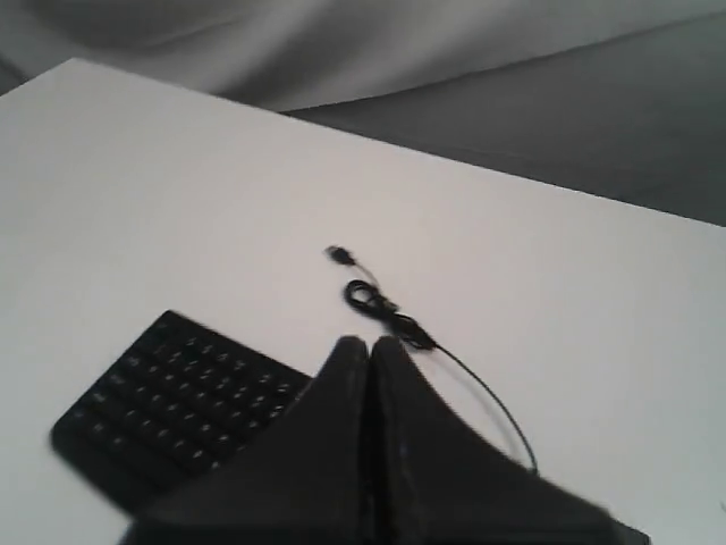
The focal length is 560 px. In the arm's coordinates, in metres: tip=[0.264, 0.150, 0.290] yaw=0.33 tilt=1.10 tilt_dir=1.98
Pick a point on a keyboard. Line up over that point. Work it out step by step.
Keyboard: at (171, 397)
Spot straight below the gripper: below the image
Gap right in the image ≈ -0.198 m
Gap up in the image ≈ 0.168 m
Image right, in the arm's axes = (cos(yaw), sin(yaw)) = (cos(0.33), sin(0.33)) = (0.946, 0.324)
Image up, in the arm's axes = (-sin(yaw), cos(yaw)) = (-0.324, 0.946)
Move = gap right · image right + gap up · image up = -0.198 · (0.946, 0.324) + 0.168 · (-0.324, 0.946) = (-0.242, 0.095) m
New position = tip + move = (0.264, 0.150) + (-0.242, 0.095) = (0.022, 0.245) m
Length of the move = √((-0.242)² + 0.095²) = 0.260 m
Lined up before the move (within 0.02 m)? 0.260 ≥ 0.02, so no
